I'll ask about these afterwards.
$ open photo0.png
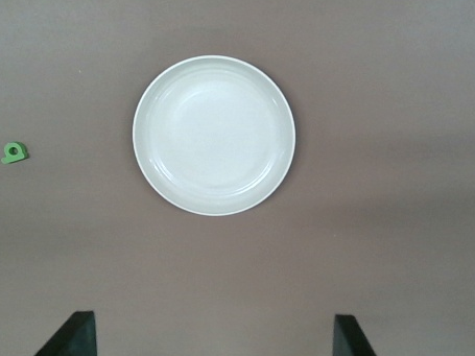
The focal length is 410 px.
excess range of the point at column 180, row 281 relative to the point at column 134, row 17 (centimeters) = 9.4
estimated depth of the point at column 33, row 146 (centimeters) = 52.7
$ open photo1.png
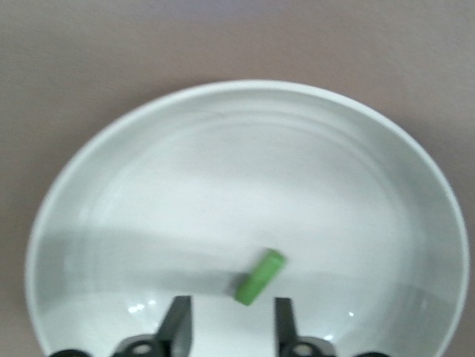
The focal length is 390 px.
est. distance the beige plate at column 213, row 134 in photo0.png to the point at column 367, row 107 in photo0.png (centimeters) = 19.7
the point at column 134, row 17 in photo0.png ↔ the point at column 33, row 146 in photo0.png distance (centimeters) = 21.2
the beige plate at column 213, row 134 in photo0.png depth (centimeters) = 51.3
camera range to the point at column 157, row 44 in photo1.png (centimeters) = 16.4
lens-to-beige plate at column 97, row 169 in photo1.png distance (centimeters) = 16.3
